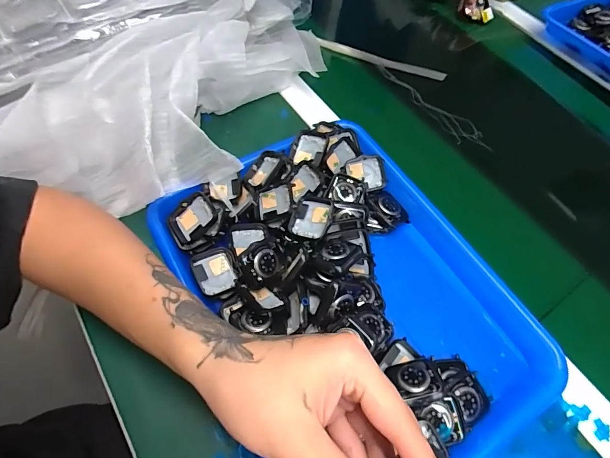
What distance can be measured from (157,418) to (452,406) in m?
0.227

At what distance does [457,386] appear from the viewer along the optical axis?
29.3 centimetres

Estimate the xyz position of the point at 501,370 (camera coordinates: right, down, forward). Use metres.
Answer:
(0.171, 0.122, 0.320)

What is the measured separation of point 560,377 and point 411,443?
19.4 centimetres

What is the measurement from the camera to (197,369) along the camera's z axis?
20.4 cm

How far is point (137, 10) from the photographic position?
350mm

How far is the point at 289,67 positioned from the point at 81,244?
322mm

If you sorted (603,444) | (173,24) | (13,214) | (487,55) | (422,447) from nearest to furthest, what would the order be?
1. (422,447)
2. (13,214)
3. (603,444)
4. (173,24)
5. (487,55)

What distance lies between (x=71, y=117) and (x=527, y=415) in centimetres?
45.6

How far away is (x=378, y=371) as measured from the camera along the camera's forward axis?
0.190 meters

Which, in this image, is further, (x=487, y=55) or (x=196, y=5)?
(x=487, y=55)

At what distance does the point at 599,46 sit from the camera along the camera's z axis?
525 millimetres

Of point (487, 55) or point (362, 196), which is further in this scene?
point (487, 55)

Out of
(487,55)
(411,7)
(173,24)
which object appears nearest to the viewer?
(173,24)

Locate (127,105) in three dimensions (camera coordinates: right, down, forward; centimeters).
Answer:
(-16.1, -11.3, 33.5)

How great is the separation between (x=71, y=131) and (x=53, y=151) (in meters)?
0.025

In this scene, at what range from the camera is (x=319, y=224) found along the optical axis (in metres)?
0.350

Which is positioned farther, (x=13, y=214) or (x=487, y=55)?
(x=487, y=55)

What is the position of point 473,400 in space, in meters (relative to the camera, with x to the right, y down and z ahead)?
(0.133, 0.135, 0.293)

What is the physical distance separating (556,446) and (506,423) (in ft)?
0.183

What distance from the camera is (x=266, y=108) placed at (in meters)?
0.463

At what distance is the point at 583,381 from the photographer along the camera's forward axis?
324 millimetres

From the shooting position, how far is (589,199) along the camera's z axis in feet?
2.724
